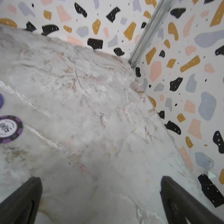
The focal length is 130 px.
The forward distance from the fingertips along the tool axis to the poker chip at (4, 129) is 0.078 m.
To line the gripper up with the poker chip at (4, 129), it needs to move 0.132 m to the left.
